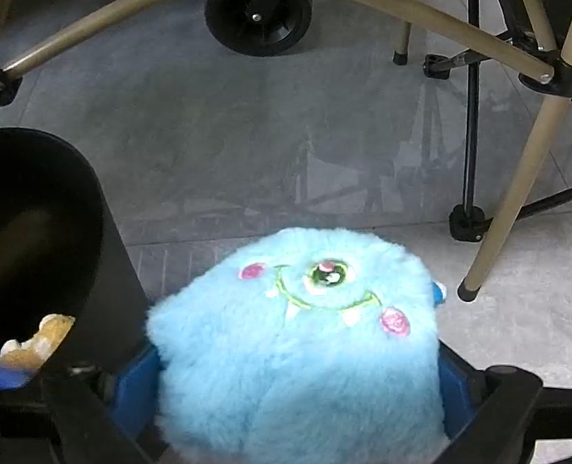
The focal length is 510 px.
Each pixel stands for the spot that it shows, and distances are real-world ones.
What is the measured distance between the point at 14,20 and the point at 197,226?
0.722 metres

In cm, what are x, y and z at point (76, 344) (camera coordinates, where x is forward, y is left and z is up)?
(23.6, 10.4, -5.6)

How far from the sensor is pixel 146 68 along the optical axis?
2.569 feet

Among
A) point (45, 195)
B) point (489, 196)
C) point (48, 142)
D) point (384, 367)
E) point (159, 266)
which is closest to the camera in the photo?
point (384, 367)

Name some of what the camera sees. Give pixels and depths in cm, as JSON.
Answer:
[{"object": "furry blue toy", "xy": [300, 346], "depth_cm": 11.0}]

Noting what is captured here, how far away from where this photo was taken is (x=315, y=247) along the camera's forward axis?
0.455 ft

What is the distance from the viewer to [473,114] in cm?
57.7

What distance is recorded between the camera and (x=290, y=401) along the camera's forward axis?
0.338ft

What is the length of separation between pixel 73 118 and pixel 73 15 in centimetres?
33.5

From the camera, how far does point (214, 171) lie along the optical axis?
65.4cm

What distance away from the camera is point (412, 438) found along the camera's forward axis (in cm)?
10.2

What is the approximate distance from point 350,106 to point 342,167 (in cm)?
12.1

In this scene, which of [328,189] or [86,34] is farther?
[328,189]

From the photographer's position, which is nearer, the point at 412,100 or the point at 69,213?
the point at 69,213

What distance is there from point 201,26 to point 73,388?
0.869 metres

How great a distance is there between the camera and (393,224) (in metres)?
0.604

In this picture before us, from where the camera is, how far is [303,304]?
0.120 m

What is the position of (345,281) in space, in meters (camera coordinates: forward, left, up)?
(0.126, -0.015, -0.012)
